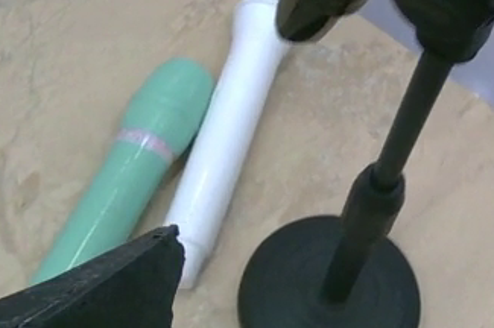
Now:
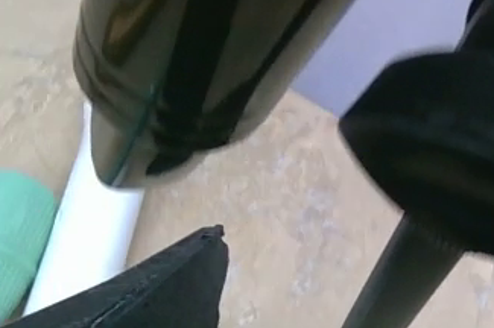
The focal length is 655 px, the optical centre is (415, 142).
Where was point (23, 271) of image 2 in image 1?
[193, 124]
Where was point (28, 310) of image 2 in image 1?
[194, 151]
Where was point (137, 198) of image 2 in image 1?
[265, 88]
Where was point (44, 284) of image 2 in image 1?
[205, 135]
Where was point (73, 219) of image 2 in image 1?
[225, 97]
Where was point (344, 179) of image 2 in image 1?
hidden
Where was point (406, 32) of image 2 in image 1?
out of view
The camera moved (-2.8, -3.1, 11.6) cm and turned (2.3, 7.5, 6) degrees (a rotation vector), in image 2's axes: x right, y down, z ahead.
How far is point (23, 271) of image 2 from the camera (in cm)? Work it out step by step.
Same point in image 1: (193, 124)
Lens distortion: too large to triangulate
Depth by eye ≈ 27.2 cm
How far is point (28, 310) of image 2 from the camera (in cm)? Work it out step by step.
Same point in image 1: (194, 151)
Lens distortion: too large to triangulate
Depth by eye ≈ 26.7 cm
